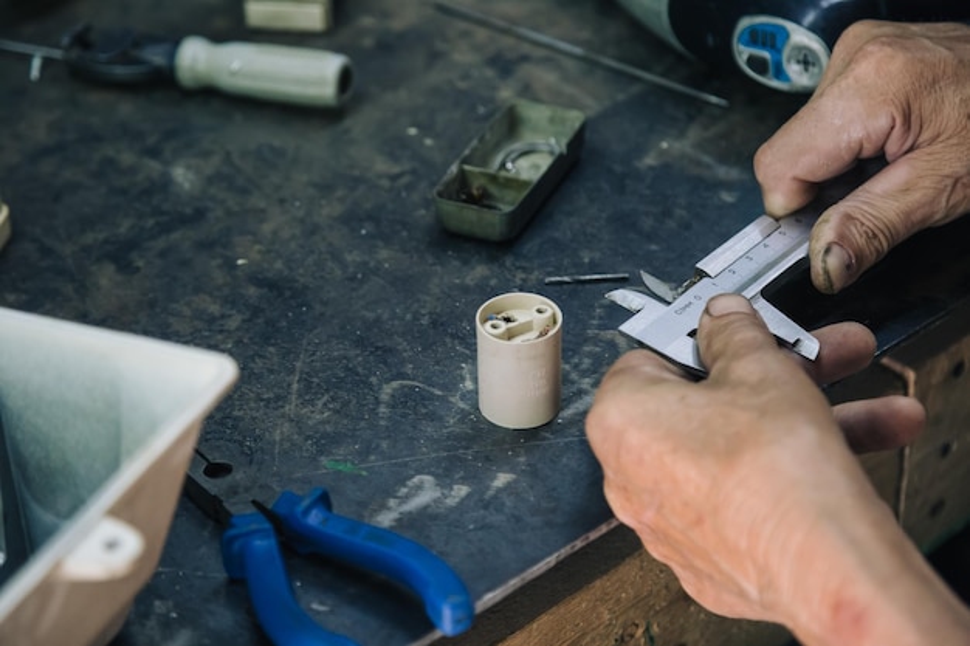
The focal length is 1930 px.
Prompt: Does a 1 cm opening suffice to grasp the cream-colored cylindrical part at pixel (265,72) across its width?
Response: No.

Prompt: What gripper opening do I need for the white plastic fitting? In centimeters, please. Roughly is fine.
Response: Roughly 4 cm.

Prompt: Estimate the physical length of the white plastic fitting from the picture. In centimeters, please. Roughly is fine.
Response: Roughly 6 cm.

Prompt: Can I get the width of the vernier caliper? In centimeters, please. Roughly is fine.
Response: Roughly 7 cm.

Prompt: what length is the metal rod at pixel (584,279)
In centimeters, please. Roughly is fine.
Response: Roughly 4 cm.

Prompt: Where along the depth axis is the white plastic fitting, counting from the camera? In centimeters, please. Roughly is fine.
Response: Roughly 83 cm.

